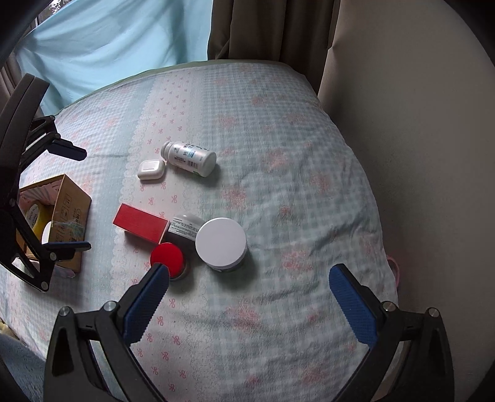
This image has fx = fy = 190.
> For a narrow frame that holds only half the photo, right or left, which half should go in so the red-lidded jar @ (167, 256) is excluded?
Right
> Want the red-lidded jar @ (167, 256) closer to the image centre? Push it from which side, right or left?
Left
